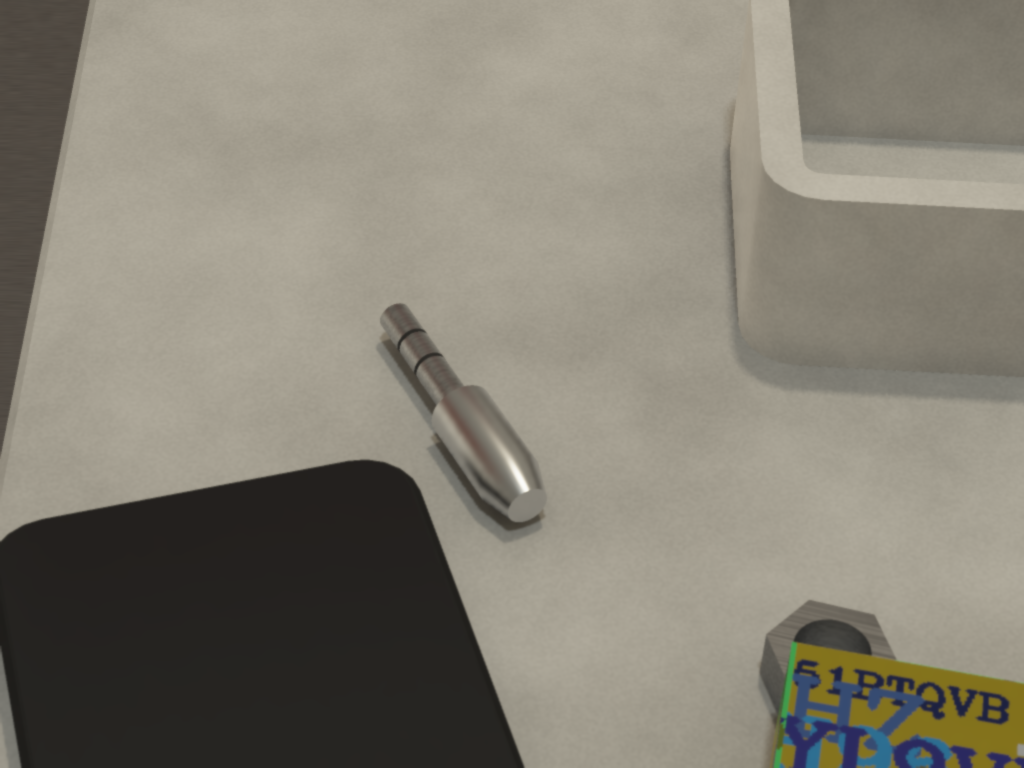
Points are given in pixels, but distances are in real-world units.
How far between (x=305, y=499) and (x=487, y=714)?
5.7 cm

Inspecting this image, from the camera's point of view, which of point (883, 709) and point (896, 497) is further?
point (896, 497)

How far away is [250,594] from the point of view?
0.363 metres

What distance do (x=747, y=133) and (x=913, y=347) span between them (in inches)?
2.16

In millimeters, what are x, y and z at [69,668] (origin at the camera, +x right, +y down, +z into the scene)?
(-72, 46, 350)

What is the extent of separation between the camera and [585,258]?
443 mm

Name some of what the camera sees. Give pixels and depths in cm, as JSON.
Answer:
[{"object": "plug", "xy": [470, 424], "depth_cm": 39.0}]

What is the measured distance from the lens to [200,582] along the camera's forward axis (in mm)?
364

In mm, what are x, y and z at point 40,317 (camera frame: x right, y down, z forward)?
(-93, -13, 424)

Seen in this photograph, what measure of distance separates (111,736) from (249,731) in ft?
0.071

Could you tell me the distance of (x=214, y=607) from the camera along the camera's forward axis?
1.183ft

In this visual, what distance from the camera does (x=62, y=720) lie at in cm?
34.2

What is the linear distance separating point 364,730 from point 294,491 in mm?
54

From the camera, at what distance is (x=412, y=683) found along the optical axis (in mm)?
350

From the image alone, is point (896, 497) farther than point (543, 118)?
No

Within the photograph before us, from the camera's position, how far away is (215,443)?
400 mm

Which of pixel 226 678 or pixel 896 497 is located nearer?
pixel 226 678

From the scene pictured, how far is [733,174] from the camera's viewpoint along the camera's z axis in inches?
18.05
